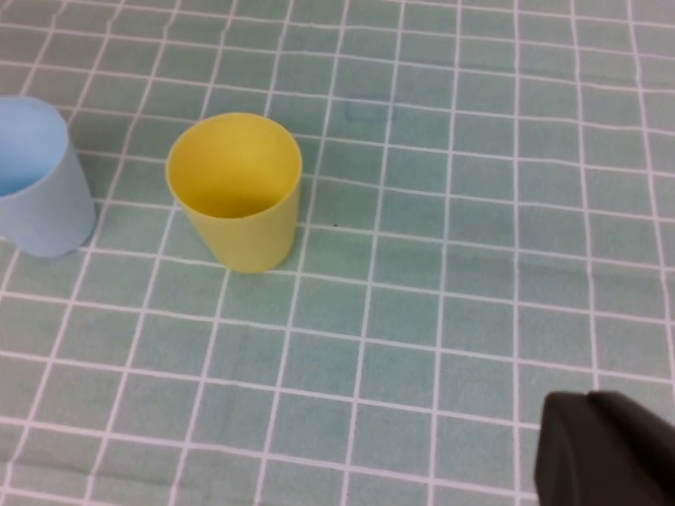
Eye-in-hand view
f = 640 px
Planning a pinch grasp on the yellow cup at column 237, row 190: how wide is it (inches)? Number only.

3.0

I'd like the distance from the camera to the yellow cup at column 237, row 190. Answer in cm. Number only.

43.6

